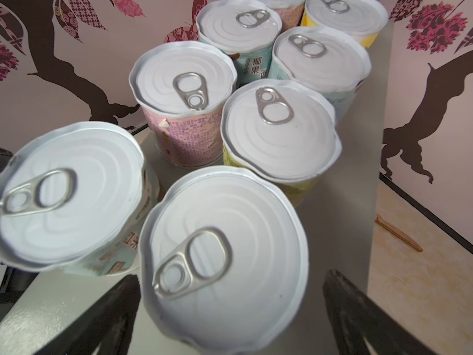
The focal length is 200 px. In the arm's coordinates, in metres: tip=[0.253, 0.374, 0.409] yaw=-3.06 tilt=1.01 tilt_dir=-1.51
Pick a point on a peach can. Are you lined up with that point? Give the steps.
Peach can: at (222, 245)
Where the gripper would land if lowered vertically: (228, 281)
Gap right in the picture ≈ -0.003 m
Gap up in the picture ≈ 0.012 m
Picture right, in the arm's axes = (cos(yaw), sin(yaw)) = (cos(-3.06), sin(-3.06)) = (-0.997, -0.082)
Picture up, in the arm's axes = (-sin(yaw), cos(yaw)) = (0.082, -0.997)
Move = gap right · picture right + gap up · picture up = -0.003 · (-0.997, -0.082) + 0.012 · (0.082, -0.997) = (0.004, -0.012) m
Target = tip + move = (0.253, 0.374) + (0.004, -0.012) = (0.257, 0.362) m
Distance to move = √(0.004² + (-0.012)²) = 0.013 m
Lined up (within 0.02 m)? 0.013 < 0.02, so yes
